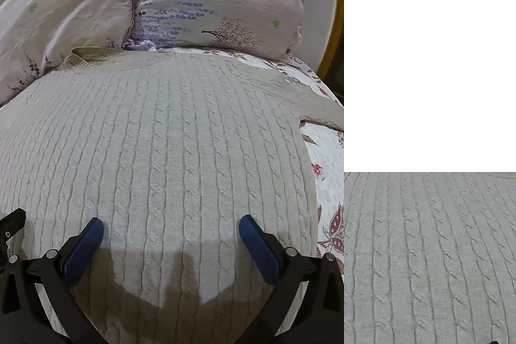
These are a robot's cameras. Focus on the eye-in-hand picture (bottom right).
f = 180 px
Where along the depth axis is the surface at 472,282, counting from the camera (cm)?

13.0

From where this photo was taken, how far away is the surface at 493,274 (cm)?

13.7

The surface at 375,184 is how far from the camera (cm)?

20.6

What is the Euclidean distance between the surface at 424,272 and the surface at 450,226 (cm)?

5.8

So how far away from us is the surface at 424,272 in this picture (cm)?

13.0

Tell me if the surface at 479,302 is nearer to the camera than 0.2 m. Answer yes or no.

yes

